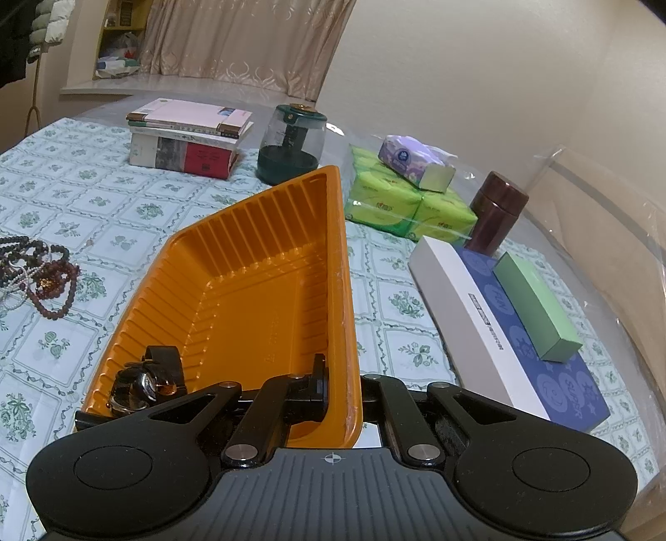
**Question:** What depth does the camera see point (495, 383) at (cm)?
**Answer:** 28.7 centimetres

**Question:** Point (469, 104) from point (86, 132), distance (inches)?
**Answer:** 58.5 inches

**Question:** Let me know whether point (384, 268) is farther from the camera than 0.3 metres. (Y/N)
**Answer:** Y

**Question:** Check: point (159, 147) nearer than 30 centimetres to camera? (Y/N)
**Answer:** N

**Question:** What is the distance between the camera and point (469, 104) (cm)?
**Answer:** 116.3 centimetres

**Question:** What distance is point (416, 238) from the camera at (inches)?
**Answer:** 22.5 inches

